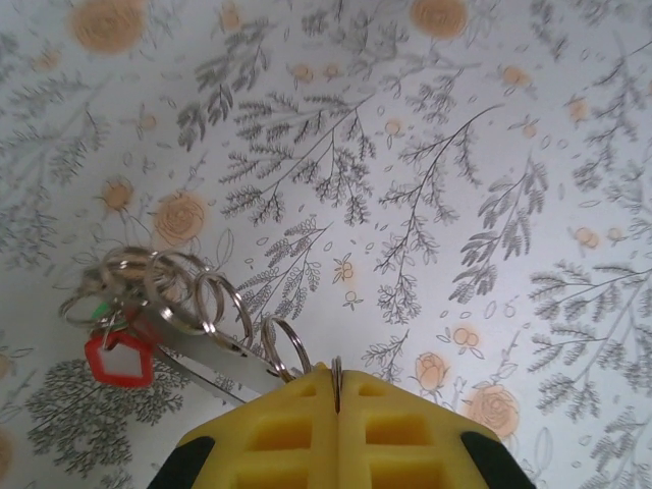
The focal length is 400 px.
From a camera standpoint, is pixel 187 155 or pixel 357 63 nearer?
pixel 187 155

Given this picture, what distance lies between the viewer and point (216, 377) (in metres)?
0.20

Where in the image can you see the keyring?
(287,347)

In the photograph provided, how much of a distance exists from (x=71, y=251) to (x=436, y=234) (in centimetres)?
20.3

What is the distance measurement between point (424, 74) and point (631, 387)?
0.725 ft

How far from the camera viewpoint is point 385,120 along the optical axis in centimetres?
24.8

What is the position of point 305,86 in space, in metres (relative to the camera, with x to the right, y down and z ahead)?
(-0.015, -0.101, 0.251)

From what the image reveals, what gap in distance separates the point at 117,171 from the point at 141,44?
89 millimetres

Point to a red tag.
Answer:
(118,359)

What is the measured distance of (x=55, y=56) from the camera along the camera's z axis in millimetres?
244

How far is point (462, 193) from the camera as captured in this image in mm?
239

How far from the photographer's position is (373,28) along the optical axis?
0.27 m

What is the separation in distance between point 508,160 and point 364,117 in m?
0.09

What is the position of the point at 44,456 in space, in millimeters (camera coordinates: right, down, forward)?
(-136, 101, 188)

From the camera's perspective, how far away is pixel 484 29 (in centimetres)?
27.3

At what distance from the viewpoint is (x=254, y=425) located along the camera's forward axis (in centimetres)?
7.0

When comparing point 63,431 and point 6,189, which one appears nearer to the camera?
point 63,431

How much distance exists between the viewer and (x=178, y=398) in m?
0.20

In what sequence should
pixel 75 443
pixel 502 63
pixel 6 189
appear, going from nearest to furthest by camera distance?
pixel 75 443
pixel 6 189
pixel 502 63
